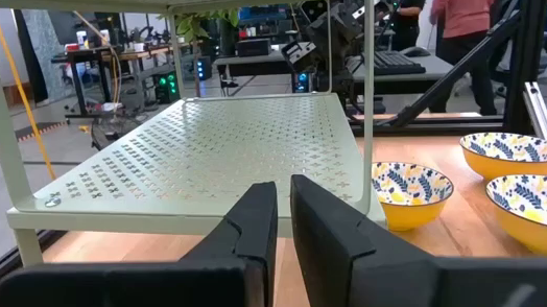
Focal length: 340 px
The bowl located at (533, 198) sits 44cm from the gripper's fingertips.
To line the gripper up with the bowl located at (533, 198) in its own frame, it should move 33cm to the right and 16cm down.
